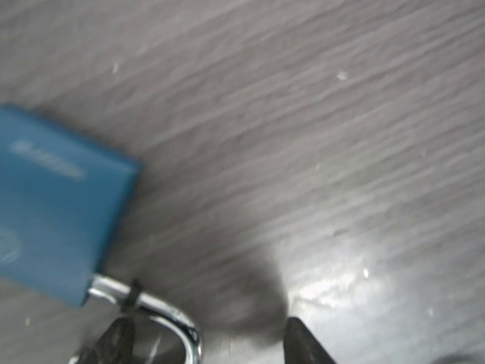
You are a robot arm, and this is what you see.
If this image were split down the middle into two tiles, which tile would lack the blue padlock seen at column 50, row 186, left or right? right
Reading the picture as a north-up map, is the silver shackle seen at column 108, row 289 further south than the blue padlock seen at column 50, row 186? yes
